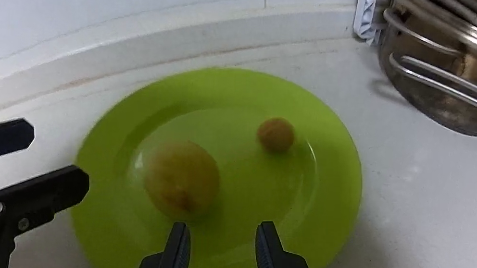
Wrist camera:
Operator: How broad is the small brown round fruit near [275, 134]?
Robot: My estimate is 0.029 meters.
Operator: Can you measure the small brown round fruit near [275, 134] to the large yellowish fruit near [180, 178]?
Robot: They're about 0.085 meters apart.
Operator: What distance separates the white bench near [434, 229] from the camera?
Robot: I'd say 0.181 meters.
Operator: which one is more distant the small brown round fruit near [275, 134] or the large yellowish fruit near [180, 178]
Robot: The small brown round fruit is farther.
